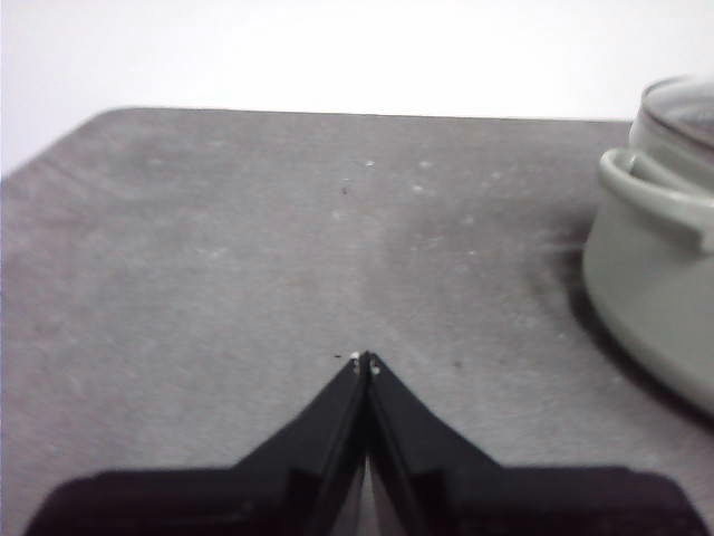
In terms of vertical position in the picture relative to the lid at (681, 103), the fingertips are further down.
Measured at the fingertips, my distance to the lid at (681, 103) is 32 cm.
